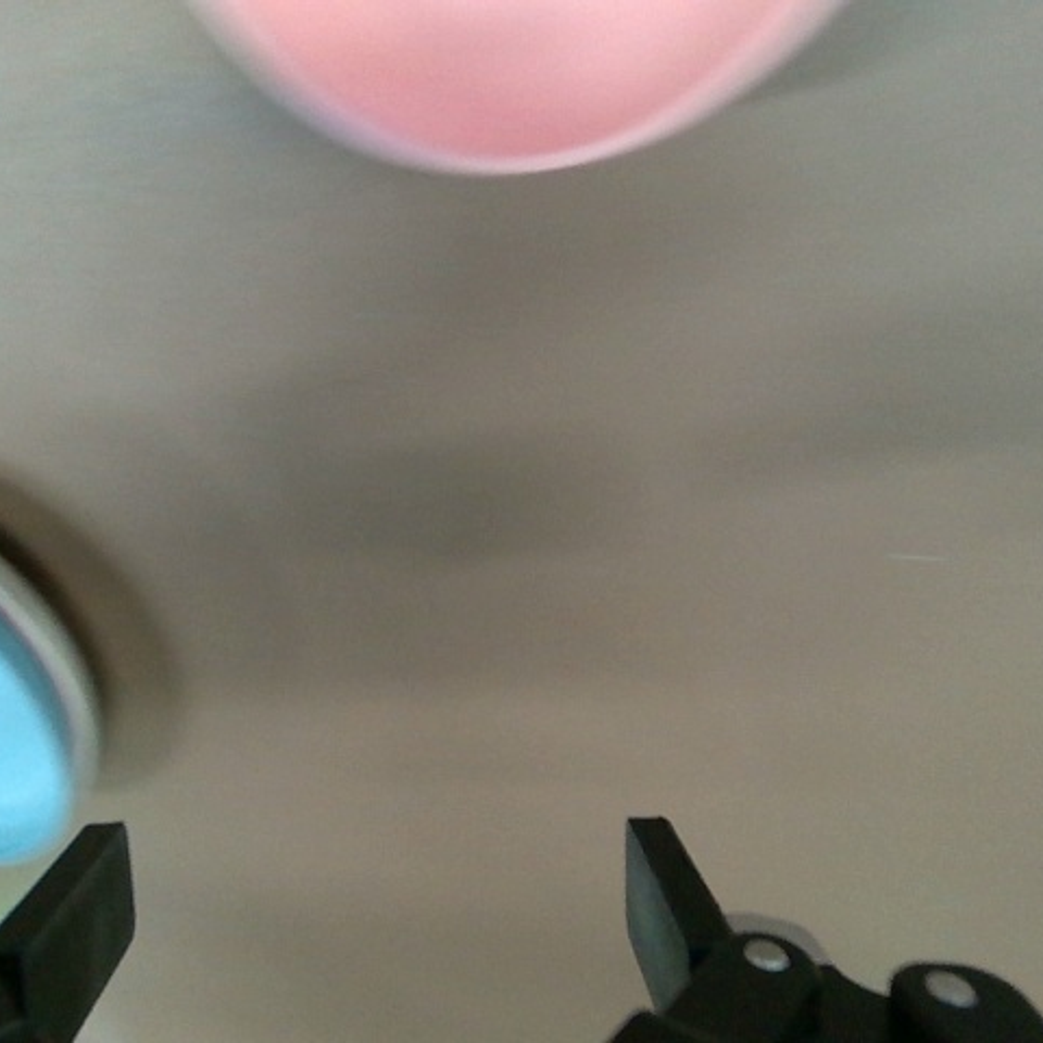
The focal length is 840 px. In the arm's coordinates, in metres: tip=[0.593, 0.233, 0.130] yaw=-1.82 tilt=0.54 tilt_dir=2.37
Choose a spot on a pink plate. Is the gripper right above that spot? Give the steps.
Pink plate: pixel (448, 85)
Where the gripper would land: (517, 489)
Gap right in the image ≈ -0.018 m
Gap up in the image ≈ 0.119 m
Image right, in the arm's axes = (cos(yaw), sin(yaw)) = (cos(-1.82), sin(-1.82)) = (-0.247, -0.969)
Image up, in the arm's axes = (-sin(yaw), cos(yaw)) = (0.969, -0.247)
Move = gap right × image right + gap up × image up = -0.018 × (-0.247, -0.969) + 0.119 × (0.969, -0.247) = (0.120, -0.012) m
Target = tip + move = (0.593, 0.233) + (0.120, -0.012) = (0.713, 0.221) m
Distance to move = √(0.120² + (-0.012)²) = 0.121 m
Lined up (within 0.02 m)? 0.121 ≥ 0.02, so no
